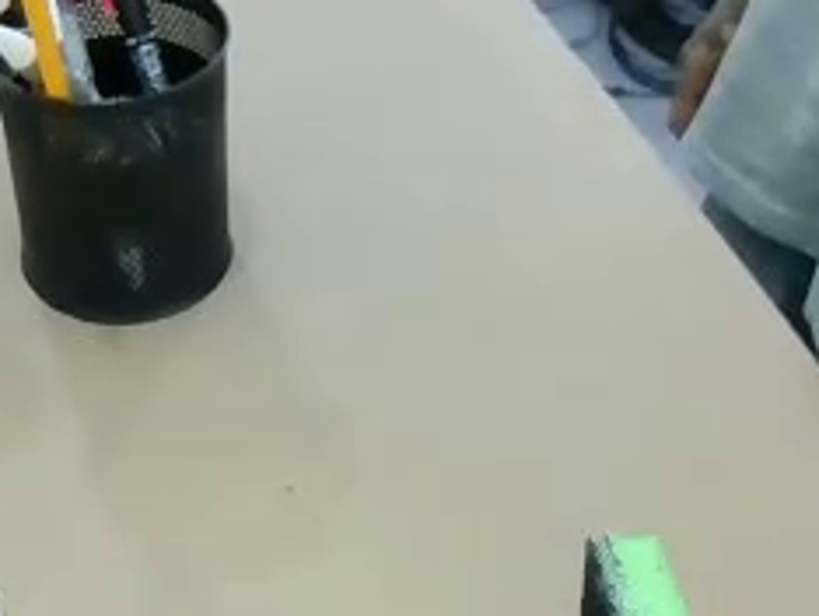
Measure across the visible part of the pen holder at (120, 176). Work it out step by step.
Real size ~ 11.1 cm
Edges: (106, 9), (111, 324)
Apparent size = sqrt((111 - 106)**2 + (324 - 9)**2) = 315 px
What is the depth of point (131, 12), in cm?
41.1
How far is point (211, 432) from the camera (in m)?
0.42
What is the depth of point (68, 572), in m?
0.38
